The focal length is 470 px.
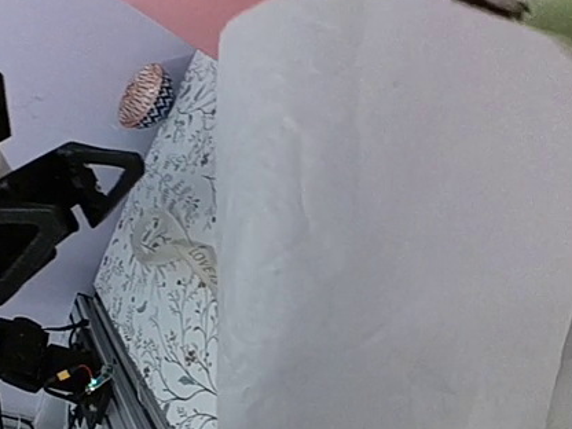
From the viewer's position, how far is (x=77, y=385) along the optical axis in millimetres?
548

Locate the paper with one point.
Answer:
[389, 270]

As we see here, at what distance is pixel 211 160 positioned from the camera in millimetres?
530

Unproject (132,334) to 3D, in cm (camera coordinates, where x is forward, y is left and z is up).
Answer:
(53.0, 18.4, -14.4)

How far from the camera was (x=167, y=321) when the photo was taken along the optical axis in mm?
470

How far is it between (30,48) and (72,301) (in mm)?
455

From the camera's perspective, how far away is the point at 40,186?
29.7 centimetres

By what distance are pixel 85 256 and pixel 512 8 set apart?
793 mm

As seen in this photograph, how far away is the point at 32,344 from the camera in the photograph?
526 mm

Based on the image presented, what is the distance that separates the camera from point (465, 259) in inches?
6.24

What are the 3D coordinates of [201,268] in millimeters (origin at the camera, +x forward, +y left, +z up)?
(454, 83, -53)

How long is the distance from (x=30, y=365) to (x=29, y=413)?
1.148 feet

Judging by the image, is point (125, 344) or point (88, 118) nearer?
point (125, 344)

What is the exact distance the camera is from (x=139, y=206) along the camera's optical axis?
0.67 m

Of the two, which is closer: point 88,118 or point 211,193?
point 211,193

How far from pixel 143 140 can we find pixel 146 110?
82 mm

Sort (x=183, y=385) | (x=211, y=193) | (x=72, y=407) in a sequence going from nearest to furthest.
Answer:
(x=183, y=385), (x=211, y=193), (x=72, y=407)

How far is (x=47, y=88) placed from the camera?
686 mm
